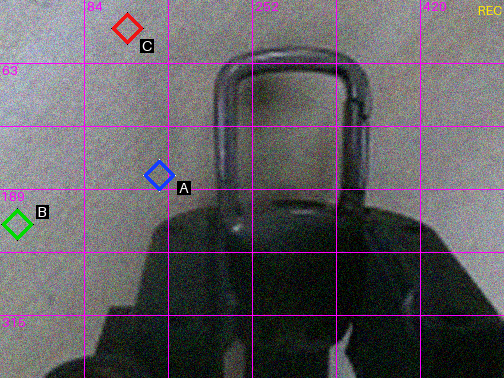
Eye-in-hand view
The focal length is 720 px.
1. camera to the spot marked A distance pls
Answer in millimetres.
113 millimetres
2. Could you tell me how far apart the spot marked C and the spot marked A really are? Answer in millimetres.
23 millimetres
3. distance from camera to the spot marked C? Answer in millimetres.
108 millimetres
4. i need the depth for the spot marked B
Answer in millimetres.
112 millimetres
